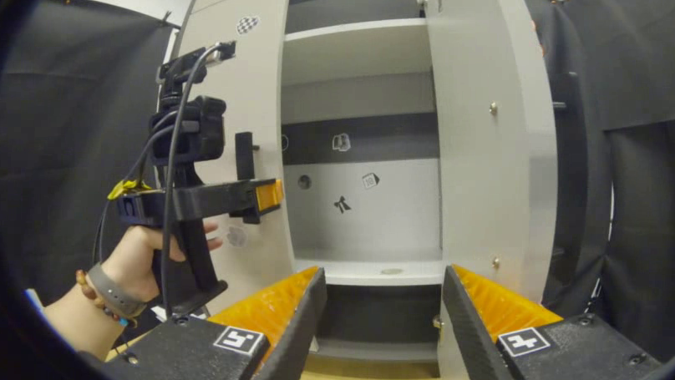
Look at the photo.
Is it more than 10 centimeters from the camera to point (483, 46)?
No
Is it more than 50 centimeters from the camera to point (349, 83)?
No
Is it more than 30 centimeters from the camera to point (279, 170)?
No
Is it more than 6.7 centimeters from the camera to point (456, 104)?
Yes
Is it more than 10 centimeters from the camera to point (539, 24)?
Yes
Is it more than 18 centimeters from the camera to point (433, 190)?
Yes
